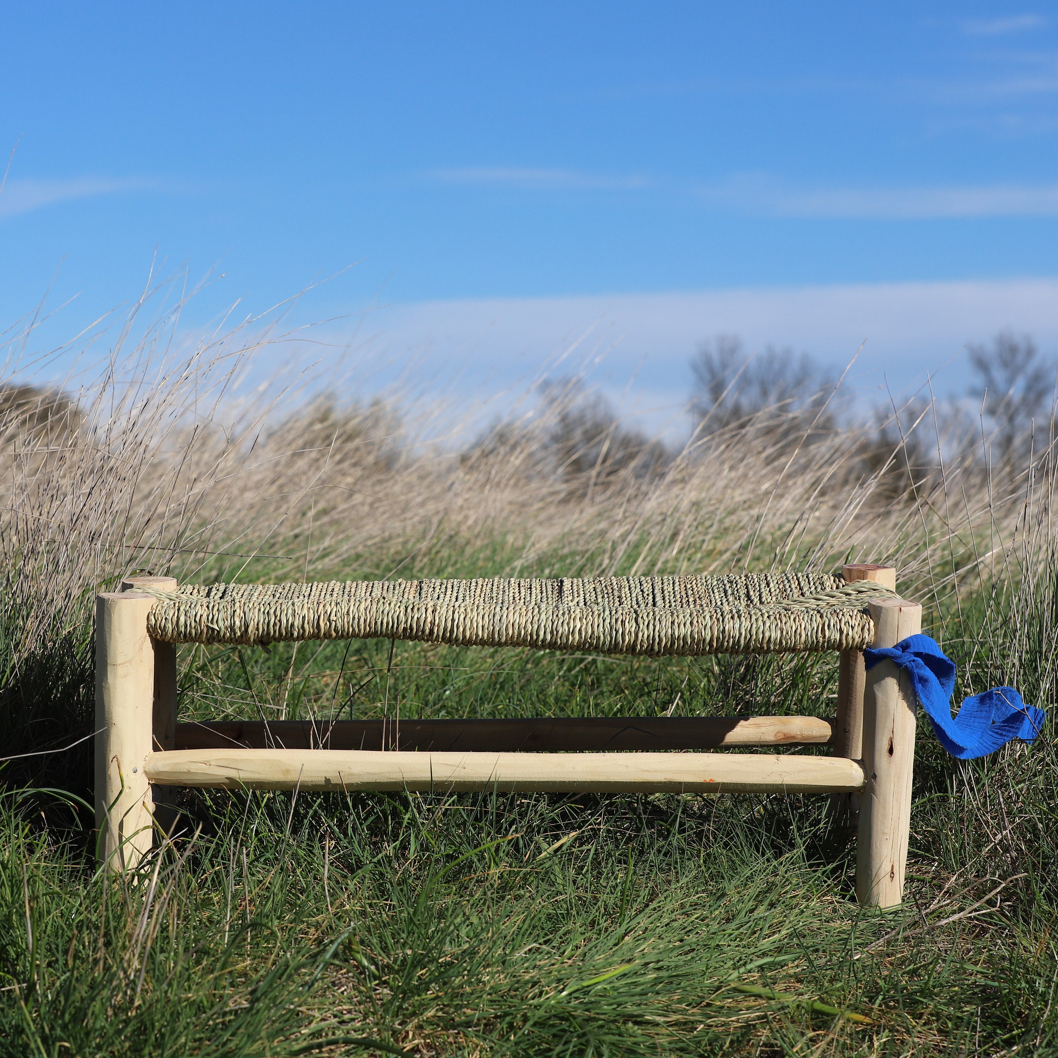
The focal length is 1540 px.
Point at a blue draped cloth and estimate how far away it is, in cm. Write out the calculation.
Position in the image: (973, 713)
Edge pixels: (876, 648), (1031, 741)
Span in the image = sqrt((1031 - 876)**2 + (741 - 648)**2) = 181 px
Actual span ~ 24.7 cm
Depth = focal length * actual span / span in the image = 1540 * 24.7 / 181 = 210.2 cm
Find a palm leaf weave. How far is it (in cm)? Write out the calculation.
Position in the image: (539, 616)
Edge pixels: (152, 610), (888, 595)
Span in the image = sqrt((888 - 152)**2 + (610 - 595)**2) = 736 px
Actual span ~ 97.0 cm
Depth = focal length * actual span / span in the image = 1540 * 97.0 / 736 = 203.0 cm
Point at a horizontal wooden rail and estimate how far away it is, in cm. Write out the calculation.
Position in the image: (506, 770)
Edge pixels: (146, 765), (860, 776)
Span in the image = sqrt((860 - 146)**2 + (776 - 765)**2) = 714 px
Actual span ~ 94.1 cm
Depth = focal length * actual span / span in the image = 1540 * 94.1 / 714 = 203.0 cm
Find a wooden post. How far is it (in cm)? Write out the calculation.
Position in the image: (888, 762)
Edge pixels: (879, 906), (896, 599)
Span in the image = sqrt((896 - 879)**2 + (906 - 599)**2) = 307 px
Actual span ~ 41.0 cm
Depth = focal length * actual span / span in the image = 1540 * 41.0 / 307 = 205.7 cm
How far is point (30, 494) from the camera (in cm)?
245.4
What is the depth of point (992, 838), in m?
2.172
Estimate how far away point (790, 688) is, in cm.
253.9
